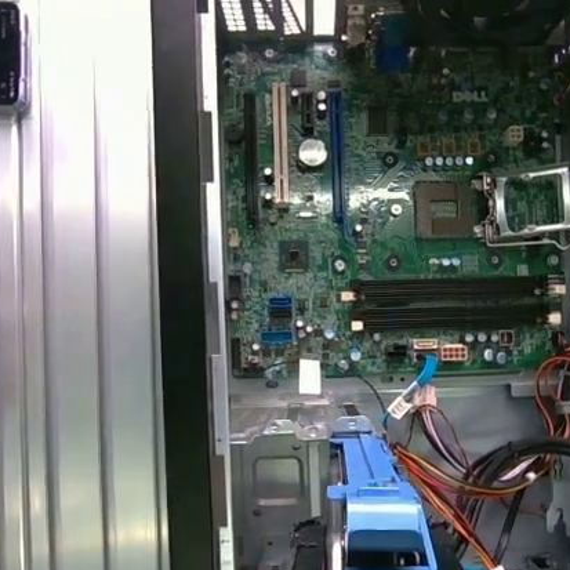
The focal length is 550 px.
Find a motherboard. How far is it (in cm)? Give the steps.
Pixel: (363, 269)
Endpoints: (388, 48), (395, 372)
Size in the image = √((395 - 388)² + (372 - 48)²) = 324 px
True size ≈ 23.4 cm
Distance from the camera = focal length · true size / size in the image = 550 · 23.4 / 324 = 39.7 cm
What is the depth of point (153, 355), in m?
0.41
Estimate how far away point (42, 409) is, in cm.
40.2
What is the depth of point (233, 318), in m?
0.38
